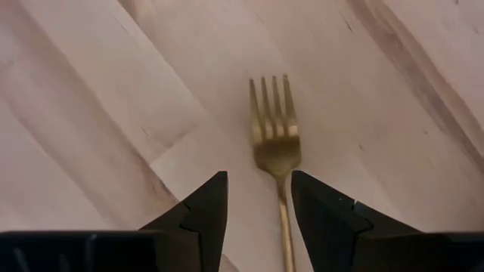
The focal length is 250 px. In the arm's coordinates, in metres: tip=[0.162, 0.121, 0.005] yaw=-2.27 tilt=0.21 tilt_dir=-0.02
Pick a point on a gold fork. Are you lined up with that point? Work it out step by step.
Gold fork: at (274, 152)
Where the gripper would land: (265, 165)
Error right in the picture ≈ 0.004 m
Error up in the picture ≈ 0.007 m
Picture right, in the arm's axes = (cos(yaw), sin(yaw)) = (cos(-2.27), sin(-2.27)) = (-0.644, -0.765)
Picture up, in the arm's axes = (-sin(yaw), cos(yaw)) = (0.765, -0.644)
Move = error right * picture right + error up * picture up = 0.004 * (-0.644, -0.765) + 0.007 * (0.765, -0.644) = (0.003, -0.008) m
Target = tip + move = (0.162, 0.121) + (0.003, -0.008) = (0.165, 0.113) m
Length of the move = sqrt(0.003^2 + (-0.008)^2) = 0.009 m
Lined up (within 0.02 m)? 0.009 < 0.02, so yes
